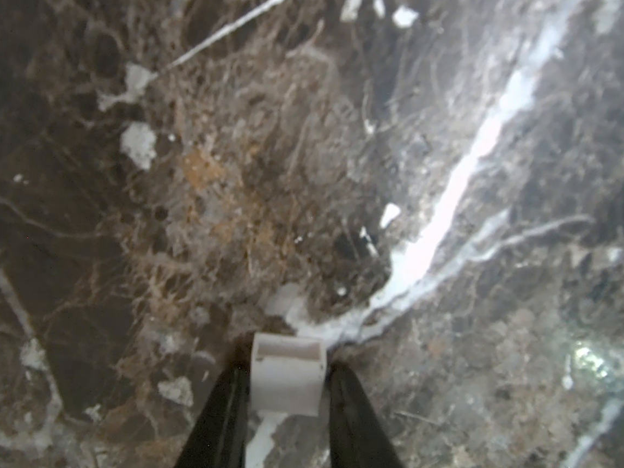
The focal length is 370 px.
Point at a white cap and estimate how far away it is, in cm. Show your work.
Pixel: (285, 381)
Opposite edges: (284, 413), (290, 335)
Apparent span = sqrt((290 - 284)^2 + (413 - 335)^2) = 78 px
True span: about 2.1 cm
Depth = focal length * true span / apparent span = 370 * 2.1 / 78 = 10.0 cm
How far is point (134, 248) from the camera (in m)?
0.088
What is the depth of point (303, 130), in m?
0.078
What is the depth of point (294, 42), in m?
0.074
